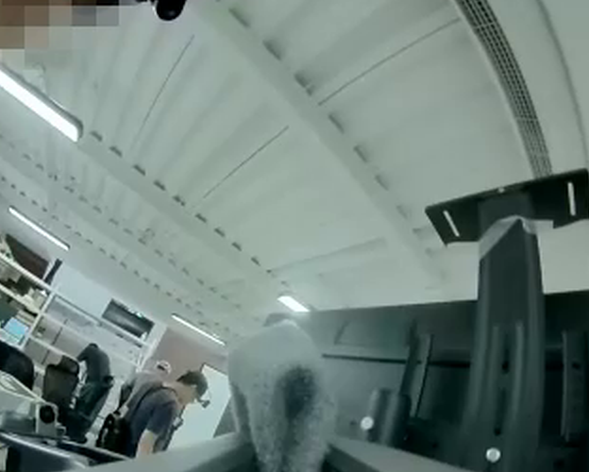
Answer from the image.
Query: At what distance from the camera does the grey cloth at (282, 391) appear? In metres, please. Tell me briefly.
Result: 0.08 m from the camera.
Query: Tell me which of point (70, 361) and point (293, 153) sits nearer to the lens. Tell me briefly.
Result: Point (293, 153), by the look of it.
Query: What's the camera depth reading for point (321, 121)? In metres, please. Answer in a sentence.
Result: Point (321, 121) sits about 1.55 m away.
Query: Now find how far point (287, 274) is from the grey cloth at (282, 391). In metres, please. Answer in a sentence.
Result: The distance is about 3.06 m.
